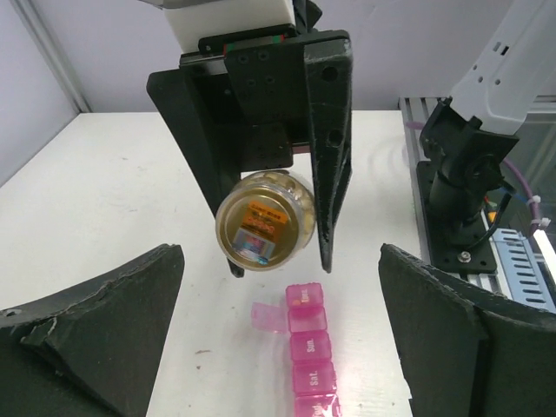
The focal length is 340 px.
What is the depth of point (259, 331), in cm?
36.6
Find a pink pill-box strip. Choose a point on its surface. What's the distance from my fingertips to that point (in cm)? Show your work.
Where the fingertips would meet: at (278, 253), depth ≈ 14.9 cm
Pink pill-box strip: at (309, 339), depth ≈ 33.2 cm
Forward = object depth - fingertip depth = 33.2 - 14.9 = 18.3 cm
Right of the fingertips ≈ 3.1 cm
Down from the fingertips ≈ 10.6 cm
Total distance = √(forward² + right² + down²) = √(18.3² + 3.1² + 10.6²) = 21.4 cm
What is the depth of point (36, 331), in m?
0.063
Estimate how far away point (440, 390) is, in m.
0.091
